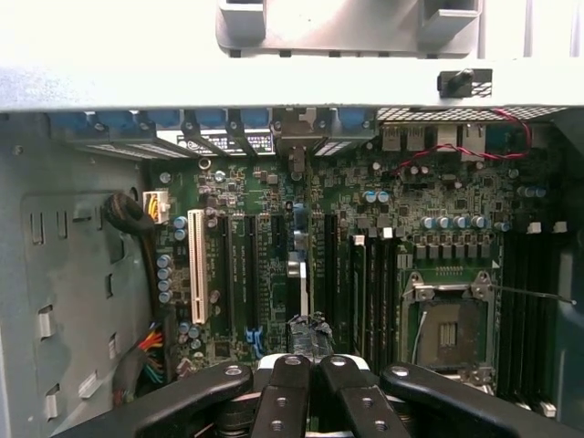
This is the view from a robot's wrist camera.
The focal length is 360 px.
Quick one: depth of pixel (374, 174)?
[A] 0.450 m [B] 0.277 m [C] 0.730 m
B
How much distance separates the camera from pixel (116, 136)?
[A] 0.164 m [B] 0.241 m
A
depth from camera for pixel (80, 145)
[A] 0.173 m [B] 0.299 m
A
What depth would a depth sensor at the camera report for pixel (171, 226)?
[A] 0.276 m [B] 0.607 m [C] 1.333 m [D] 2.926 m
A
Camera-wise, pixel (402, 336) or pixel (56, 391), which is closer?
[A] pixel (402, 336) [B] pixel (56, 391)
B
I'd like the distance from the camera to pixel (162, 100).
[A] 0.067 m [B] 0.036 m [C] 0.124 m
C
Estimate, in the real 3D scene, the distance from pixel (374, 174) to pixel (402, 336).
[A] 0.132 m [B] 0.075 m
A
